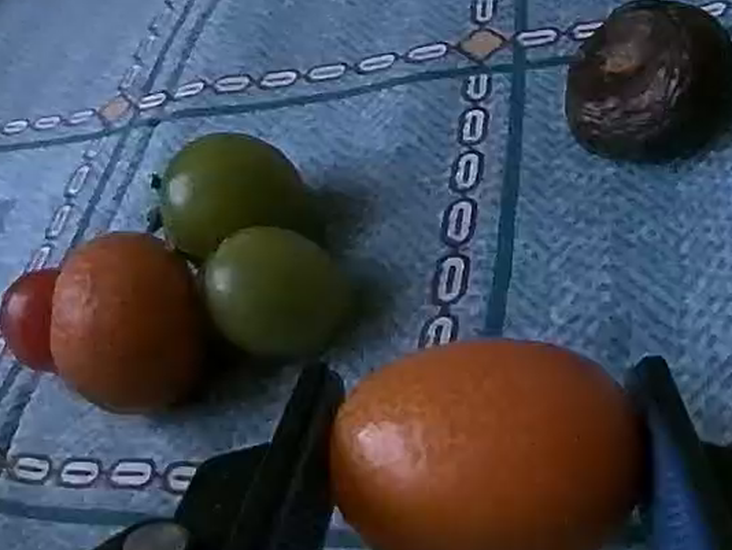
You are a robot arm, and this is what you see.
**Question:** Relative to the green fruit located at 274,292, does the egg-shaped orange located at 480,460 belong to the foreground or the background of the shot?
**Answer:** The foreground.

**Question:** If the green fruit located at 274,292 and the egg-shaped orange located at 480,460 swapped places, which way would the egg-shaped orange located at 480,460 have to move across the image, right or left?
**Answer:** Left.

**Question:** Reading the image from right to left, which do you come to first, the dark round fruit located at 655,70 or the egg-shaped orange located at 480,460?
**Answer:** The dark round fruit.

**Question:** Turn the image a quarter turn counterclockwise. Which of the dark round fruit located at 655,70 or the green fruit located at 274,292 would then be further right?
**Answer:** The green fruit.

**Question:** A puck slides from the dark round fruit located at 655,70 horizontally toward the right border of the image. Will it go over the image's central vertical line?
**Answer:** No.

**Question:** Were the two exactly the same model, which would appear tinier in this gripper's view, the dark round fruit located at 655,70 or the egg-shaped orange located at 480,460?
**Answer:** The dark round fruit.

